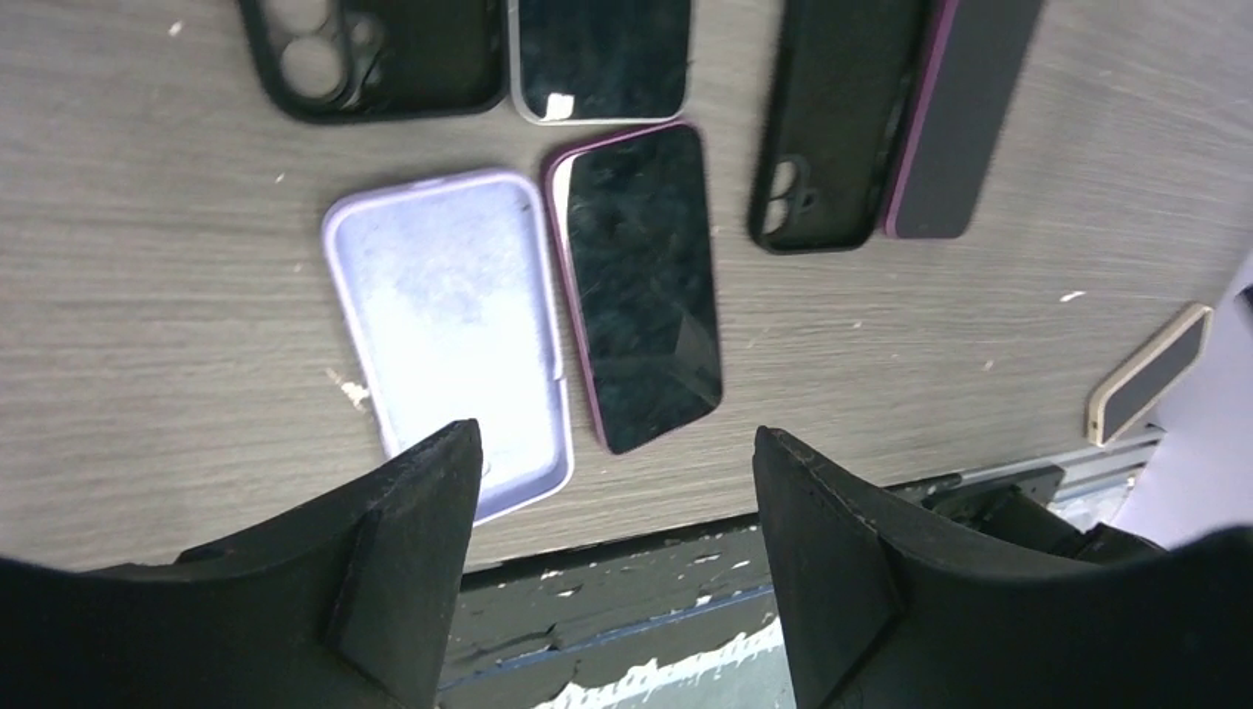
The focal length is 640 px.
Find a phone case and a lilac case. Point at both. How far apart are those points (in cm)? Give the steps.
Phone case: pixel (850, 40), depth ≈ 27.3 cm
Lilac case: pixel (436, 250), depth ≈ 23.2 cm
Offset in the image plane ≈ 19.2 cm
Depth offset = 27.3 − 23.2 = 4.1 cm
Straight-line distance = √(offset in the image plane² + depth offset²) = √(19.2² + 4.1²) = 19.6 cm
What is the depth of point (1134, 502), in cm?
72.9
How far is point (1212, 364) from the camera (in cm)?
65.1
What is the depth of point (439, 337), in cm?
24.8
